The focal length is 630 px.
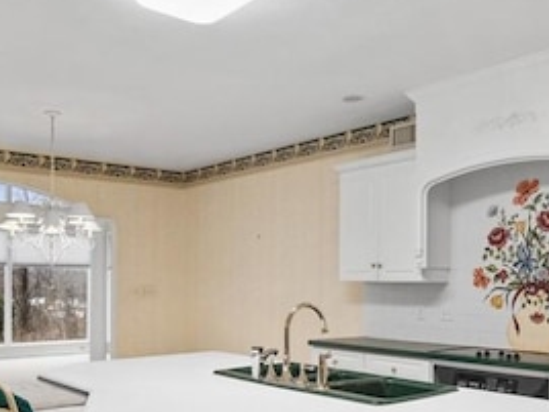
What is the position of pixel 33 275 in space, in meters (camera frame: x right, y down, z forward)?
(-4.38, 1.30, 11.47)

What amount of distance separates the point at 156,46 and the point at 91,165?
3.50 metres

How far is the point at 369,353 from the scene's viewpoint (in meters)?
4.26

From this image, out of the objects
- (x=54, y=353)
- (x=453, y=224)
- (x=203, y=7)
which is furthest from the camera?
(x=54, y=353)

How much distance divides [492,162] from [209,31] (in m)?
1.83

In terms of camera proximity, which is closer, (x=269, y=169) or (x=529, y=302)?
(x=529, y=302)

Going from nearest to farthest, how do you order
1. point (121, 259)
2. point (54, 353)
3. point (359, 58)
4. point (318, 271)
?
point (359, 58), point (318, 271), point (121, 259), point (54, 353)

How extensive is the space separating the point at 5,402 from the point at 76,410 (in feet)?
13.3

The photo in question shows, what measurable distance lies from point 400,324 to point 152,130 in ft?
8.68

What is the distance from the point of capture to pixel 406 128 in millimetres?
4825

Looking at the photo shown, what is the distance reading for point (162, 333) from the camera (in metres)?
7.23

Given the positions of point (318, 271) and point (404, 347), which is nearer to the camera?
point (404, 347)

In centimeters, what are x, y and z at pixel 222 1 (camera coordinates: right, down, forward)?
(-23, -89, 291)

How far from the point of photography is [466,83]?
4053mm

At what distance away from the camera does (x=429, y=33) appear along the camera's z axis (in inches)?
135

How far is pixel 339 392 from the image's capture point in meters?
2.32

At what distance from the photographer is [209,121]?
526 cm

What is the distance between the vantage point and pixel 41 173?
6.53 metres

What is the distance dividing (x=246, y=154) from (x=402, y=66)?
2.81 metres

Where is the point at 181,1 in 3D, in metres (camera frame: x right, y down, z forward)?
(-0.41, -0.90, 2.94)

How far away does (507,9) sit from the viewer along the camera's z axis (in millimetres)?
3129

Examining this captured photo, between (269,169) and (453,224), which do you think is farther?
(269,169)

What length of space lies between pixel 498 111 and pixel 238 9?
173 centimetres
